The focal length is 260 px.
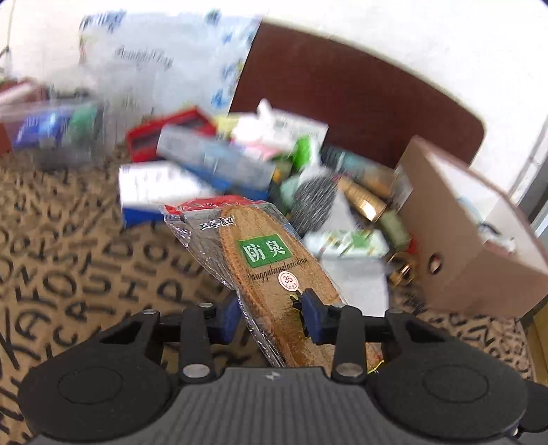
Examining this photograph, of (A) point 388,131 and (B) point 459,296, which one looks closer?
(B) point 459,296

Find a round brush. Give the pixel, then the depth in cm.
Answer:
(313, 201), 28.7 cm

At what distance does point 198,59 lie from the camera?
414mm

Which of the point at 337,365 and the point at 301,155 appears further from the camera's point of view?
the point at 301,155

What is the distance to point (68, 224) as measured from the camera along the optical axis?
0.219 metres

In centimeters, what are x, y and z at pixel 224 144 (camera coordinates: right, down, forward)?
(-5.9, -9.4, 30.2)

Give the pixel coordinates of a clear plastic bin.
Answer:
(52, 134)

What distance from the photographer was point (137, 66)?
429mm

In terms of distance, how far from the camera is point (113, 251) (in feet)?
0.712

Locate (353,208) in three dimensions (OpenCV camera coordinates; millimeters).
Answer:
(118, -21, 371)

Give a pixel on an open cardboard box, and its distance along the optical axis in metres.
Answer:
(476,232), 0.206 metres

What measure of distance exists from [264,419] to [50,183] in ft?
1.248

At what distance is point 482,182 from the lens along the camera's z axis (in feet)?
1.335

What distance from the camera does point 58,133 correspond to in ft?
0.812

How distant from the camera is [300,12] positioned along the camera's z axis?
360mm

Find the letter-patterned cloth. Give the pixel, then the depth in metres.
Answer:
(84, 267), 0.192 metres

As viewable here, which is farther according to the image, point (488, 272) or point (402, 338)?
point (488, 272)

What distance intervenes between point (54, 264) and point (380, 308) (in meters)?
0.334

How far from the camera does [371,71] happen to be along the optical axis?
1.231 feet

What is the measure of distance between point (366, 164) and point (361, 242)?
15.7 cm

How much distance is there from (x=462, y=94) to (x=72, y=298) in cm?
67.8
